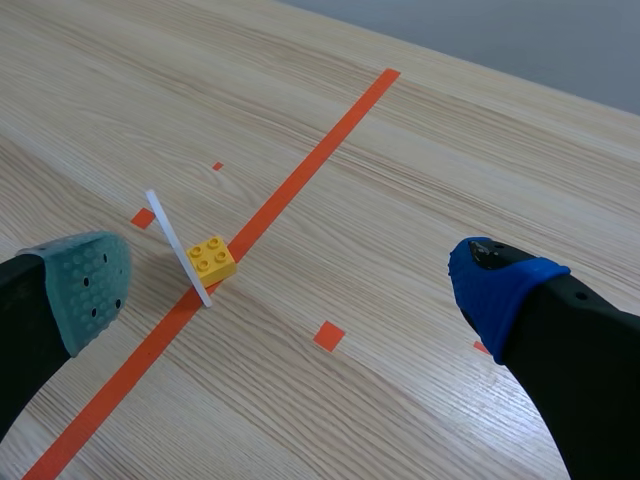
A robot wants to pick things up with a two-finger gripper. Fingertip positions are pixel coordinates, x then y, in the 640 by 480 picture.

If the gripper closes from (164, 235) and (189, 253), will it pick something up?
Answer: No

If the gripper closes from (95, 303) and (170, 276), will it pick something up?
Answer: No

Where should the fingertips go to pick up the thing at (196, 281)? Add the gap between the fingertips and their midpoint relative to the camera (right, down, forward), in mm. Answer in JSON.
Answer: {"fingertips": [[159, 251], [194, 236]], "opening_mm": 28, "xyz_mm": [-113, 5, 295]}

